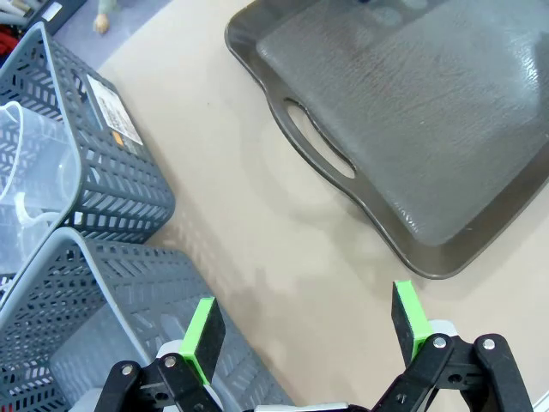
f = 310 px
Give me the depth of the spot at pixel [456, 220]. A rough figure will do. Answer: 0.22m
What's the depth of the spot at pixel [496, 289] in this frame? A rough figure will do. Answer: 0.20m
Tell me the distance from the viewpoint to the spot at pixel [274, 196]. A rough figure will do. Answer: 0.26m
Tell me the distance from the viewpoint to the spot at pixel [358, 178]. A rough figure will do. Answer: 0.23m
